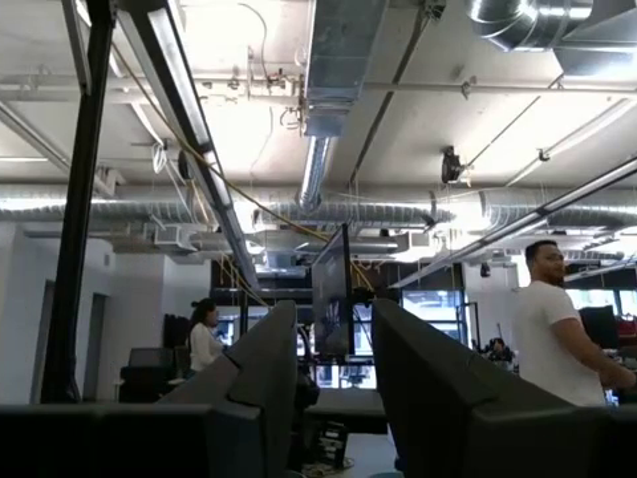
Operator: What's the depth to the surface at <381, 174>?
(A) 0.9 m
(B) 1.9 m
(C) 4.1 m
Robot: C
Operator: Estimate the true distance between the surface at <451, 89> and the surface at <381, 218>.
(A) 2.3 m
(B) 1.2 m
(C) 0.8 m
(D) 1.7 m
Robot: D
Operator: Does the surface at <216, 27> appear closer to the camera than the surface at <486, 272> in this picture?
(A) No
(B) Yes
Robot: B
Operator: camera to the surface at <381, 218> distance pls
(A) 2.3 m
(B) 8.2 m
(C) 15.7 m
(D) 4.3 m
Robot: D
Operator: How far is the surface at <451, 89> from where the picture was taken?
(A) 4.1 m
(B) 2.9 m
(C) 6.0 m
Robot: B
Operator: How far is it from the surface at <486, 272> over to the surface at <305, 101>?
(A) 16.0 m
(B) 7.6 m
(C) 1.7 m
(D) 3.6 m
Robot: D
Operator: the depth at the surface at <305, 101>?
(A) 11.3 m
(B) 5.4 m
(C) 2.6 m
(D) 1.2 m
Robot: C
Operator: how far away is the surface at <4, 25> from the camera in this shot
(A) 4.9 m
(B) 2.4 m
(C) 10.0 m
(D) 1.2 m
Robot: B
